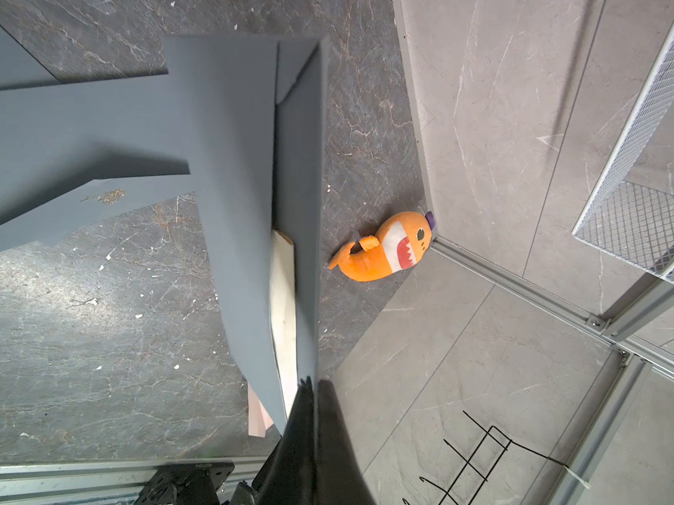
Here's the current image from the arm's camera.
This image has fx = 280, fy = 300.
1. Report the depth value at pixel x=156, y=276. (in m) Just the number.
0.319
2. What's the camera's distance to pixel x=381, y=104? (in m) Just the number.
0.454
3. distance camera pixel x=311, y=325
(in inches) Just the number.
3.4
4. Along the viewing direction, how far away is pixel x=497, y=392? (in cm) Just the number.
72.5
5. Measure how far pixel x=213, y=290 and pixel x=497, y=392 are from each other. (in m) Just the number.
0.703
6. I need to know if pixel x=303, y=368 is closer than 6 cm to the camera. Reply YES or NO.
NO
